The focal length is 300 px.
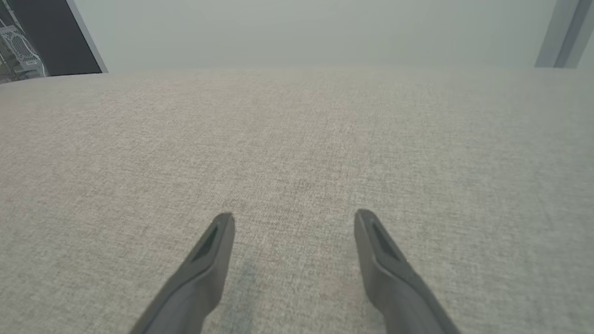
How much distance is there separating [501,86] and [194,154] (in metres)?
0.223

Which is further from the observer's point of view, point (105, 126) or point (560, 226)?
point (105, 126)

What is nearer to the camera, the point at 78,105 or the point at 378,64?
the point at 78,105

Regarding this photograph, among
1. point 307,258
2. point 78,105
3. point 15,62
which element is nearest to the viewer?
point 307,258

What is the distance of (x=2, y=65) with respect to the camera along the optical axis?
3.269ft

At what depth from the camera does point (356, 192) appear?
0.143 meters

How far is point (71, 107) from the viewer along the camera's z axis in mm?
286

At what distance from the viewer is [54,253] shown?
13.3cm

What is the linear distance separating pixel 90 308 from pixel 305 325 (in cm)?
8.2

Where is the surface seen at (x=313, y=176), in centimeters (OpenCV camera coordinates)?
(0.9, 0.5, 15.5)

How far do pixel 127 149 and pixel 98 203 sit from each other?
0.054m

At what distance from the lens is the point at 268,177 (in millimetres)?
158

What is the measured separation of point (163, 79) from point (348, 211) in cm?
27.8

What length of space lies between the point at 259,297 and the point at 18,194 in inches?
6.80

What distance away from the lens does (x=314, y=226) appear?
12.9 cm

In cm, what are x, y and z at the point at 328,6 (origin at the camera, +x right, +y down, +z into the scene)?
(5.7, -28.9, 54.3)

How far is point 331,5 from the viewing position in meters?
0.541

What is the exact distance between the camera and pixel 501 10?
476 millimetres

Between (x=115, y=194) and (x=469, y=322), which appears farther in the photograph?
(x=115, y=194)

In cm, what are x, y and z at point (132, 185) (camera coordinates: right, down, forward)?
(-9.2, 1.0, 16.6)

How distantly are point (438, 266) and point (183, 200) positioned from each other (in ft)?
0.387

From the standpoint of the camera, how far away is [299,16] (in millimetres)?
568

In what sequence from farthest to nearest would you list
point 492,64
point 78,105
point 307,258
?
point 492,64 → point 78,105 → point 307,258
